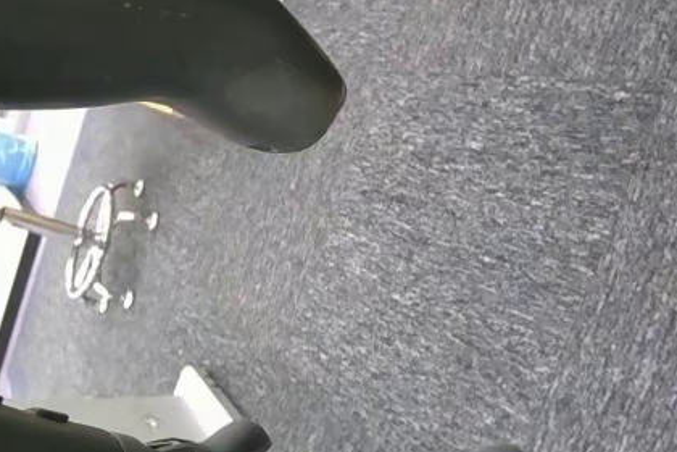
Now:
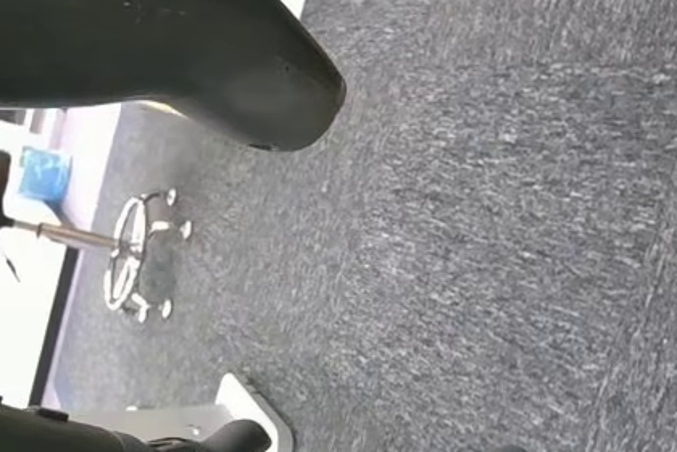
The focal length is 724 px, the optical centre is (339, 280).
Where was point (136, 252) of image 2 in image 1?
[99, 242]
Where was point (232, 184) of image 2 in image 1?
[202, 178]
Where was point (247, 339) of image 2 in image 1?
[209, 333]
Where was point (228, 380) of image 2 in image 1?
[187, 372]
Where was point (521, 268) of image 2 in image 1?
[481, 272]
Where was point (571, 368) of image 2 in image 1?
[524, 370]
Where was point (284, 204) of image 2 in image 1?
[252, 200]
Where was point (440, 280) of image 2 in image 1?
[403, 280]
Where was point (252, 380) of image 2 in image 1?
[211, 373]
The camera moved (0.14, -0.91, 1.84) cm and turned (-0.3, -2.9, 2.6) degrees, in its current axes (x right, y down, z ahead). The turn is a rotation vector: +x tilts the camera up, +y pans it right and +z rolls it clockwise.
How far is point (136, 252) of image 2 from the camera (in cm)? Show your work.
Match in image 1: (99, 242)
Lens distortion: small
With the camera's turn undone = (99, 242) rotated by (0.3, 2.9, -2.6) degrees = (137, 249)
Parallax in y = 249 - 252 = -3 px, too small to triangulate
Depth ≈ 175.3 cm
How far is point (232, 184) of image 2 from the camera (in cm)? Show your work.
Match in image 1: (202, 178)
Lens distortion: small
With the camera's turn undone = (202, 178) rotated by (0.3, 2.9, -2.6) degrees = (235, 180)
Parallax in y = 180 - 184 = -4 px, too small to triangulate
Depth ≈ 146.6 cm
